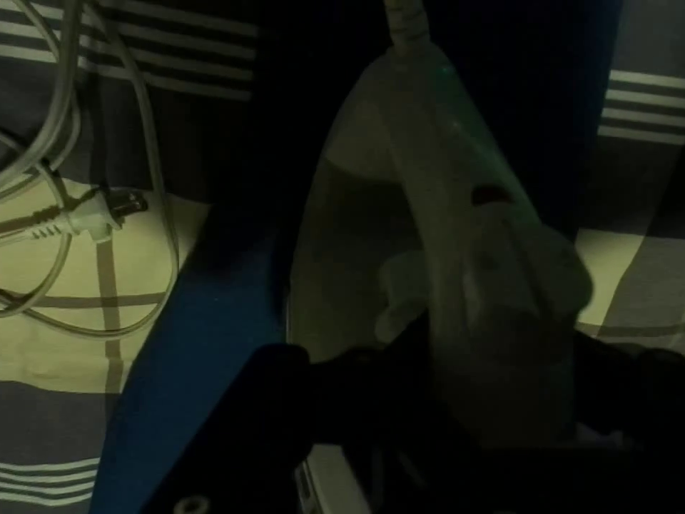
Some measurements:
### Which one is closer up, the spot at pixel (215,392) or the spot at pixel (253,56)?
That's the spot at pixel (253,56).

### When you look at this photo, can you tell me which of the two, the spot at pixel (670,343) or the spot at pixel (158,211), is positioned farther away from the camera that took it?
The spot at pixel (670,343) is the farther one.

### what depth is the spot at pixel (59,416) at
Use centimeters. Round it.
37 cm, roughly.

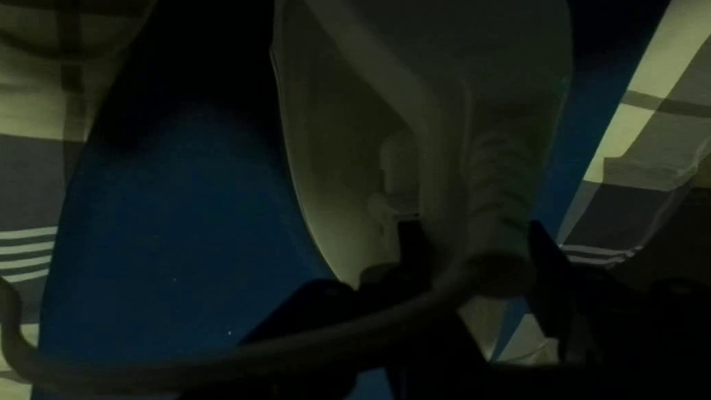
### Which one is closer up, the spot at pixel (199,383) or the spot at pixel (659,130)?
That's the spot at pixel (199,383).

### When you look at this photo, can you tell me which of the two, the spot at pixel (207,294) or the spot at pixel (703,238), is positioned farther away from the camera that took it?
The spot at pixel (703,238) is the farther one.

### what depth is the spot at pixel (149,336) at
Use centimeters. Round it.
35 cm, roughly.

